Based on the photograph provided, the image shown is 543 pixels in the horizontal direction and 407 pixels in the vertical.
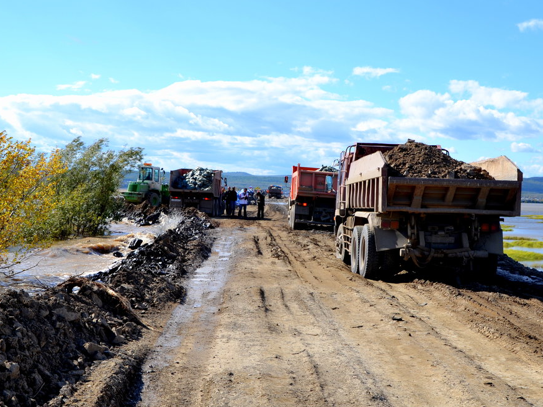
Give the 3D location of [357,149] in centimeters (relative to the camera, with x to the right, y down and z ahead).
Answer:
(216, -136, 1435)

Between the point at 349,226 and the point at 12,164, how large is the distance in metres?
7.58

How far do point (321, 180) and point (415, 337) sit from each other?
1822 cm

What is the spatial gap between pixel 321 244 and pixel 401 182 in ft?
30.5

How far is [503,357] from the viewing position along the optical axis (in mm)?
6290

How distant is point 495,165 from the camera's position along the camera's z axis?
38.6 feet

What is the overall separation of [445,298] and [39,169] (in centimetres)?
790

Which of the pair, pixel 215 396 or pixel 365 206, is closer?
pixel 215 396

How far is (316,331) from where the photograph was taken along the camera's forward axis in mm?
7385

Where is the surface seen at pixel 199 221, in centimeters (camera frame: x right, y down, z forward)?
(-335, 85, 2708)

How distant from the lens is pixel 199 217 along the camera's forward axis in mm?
29624

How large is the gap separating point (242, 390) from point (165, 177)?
3393 centimetres

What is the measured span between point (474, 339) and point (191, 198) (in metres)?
27.8

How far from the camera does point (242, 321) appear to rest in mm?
7889

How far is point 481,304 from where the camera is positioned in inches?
354

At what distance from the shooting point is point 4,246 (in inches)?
429

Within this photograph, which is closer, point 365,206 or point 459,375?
point 459,375

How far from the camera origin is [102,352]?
236 inches

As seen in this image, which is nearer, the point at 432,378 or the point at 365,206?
the point at 432,378

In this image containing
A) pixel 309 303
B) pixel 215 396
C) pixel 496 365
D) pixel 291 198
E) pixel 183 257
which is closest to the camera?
pixel 215 396

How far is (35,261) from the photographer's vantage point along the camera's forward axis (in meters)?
15.4

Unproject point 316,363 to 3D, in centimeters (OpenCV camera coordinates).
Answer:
(46, 164, 595)

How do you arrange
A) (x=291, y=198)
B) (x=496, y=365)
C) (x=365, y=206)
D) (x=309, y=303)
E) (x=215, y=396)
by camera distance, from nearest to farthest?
1. (x=215, y=396)
2. (x=496, y=365)
3. (x=309, y=303)
4. (x=365, y=206)
5. (x=291, y=198)
